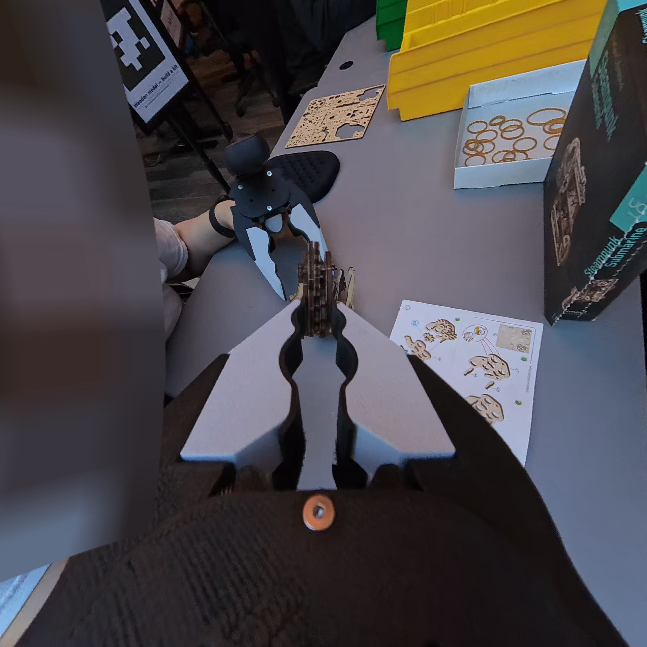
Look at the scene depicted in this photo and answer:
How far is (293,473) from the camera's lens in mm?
290

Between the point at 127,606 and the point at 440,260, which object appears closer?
the point at 127,606

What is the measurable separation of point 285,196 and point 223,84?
378.8 centimetres

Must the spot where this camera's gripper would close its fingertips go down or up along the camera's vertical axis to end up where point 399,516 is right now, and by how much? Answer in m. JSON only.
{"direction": "down", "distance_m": 0.048}

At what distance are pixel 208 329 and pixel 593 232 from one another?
0.451m

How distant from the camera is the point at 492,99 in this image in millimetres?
425

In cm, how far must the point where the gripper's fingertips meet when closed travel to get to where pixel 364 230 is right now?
29.5

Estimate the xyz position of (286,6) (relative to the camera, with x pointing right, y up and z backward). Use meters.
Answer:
(-0.121, 1.037, -0.889)

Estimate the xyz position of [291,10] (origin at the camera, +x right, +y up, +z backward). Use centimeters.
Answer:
(-10.6, 103.2, -89.4)

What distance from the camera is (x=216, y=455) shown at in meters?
0.064

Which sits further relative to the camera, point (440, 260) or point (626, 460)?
point (440, 260)

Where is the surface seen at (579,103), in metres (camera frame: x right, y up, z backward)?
(0.227, 0.195, -0.241)

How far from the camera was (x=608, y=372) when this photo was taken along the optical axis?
23.9 cm

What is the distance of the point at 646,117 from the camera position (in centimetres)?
14.6

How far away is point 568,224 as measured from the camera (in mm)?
234

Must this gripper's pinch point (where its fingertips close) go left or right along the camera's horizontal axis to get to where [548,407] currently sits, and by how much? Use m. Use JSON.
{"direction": "right", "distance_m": 0.203}

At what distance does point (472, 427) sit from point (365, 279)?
1.033ft

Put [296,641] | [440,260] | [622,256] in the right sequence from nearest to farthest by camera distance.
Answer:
[296,641] → [622,256] → [440,260]

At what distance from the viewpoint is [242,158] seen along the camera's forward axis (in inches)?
10.33

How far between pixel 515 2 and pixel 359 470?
763 mm

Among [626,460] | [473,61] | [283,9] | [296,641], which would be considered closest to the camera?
[296,641]

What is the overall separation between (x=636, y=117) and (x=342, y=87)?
26.39 inches

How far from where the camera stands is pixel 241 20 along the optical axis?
959 mm

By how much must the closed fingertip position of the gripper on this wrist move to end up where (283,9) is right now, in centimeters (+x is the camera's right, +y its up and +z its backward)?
(-13.3, 103.8, -75.7)

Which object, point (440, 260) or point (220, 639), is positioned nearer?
point (220, 639)

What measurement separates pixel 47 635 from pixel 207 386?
5.0cm

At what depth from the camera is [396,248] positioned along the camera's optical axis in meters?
0.376
